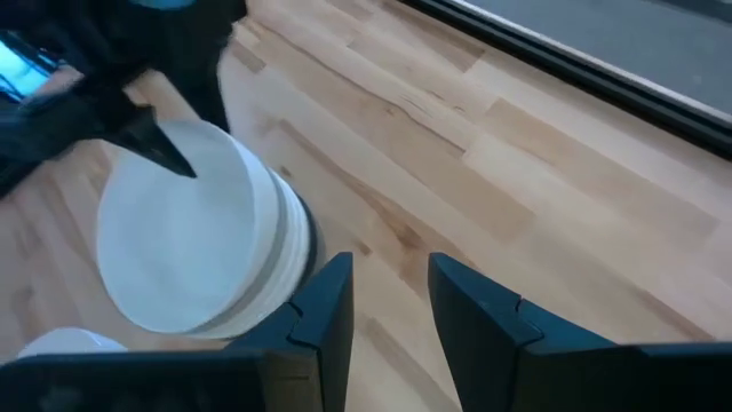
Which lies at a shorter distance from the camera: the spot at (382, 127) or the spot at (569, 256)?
the spot at (569, 256)
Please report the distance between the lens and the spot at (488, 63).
437 millimetres
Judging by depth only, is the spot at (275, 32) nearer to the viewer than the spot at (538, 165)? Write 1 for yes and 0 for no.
0
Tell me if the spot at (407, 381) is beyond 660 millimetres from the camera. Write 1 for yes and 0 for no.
0
